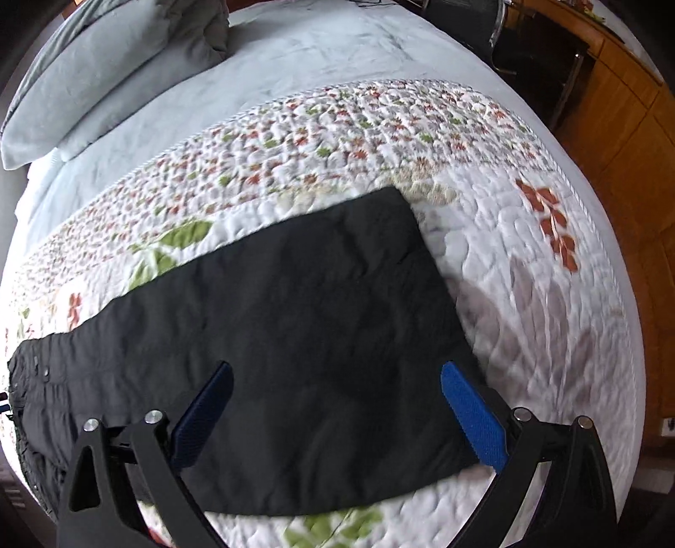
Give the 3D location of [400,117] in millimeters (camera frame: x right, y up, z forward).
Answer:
(69, 185, 232)

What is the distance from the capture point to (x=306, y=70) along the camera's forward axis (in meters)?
0.295

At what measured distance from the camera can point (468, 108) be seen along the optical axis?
232mm

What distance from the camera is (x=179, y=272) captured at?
201mm

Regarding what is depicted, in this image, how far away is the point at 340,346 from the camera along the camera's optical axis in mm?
161

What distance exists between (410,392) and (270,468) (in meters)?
0.110

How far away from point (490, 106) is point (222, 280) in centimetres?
37.8

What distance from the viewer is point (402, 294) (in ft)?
0.539

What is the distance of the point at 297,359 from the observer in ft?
0.536

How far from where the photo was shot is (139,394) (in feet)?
0.565

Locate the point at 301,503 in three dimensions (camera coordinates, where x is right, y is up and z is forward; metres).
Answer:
(-0.024, -0.147, 0.130)

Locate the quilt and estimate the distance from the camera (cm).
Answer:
[527, 295], 16.0 cm

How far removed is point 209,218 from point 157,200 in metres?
0.112

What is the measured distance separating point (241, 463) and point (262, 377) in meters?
0.071

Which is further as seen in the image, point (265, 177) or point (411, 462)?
point (265, 177)

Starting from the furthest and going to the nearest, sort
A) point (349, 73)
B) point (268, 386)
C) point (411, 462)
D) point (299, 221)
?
point (349, 73), point (299, 221), point (268, 386), point (411, 462)

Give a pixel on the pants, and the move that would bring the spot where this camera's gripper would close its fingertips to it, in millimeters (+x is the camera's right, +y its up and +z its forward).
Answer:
(270, 337), offset (-46, 3, 41)

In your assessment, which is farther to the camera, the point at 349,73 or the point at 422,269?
the point at 349,73

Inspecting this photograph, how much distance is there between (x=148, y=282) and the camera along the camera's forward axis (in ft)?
0.699
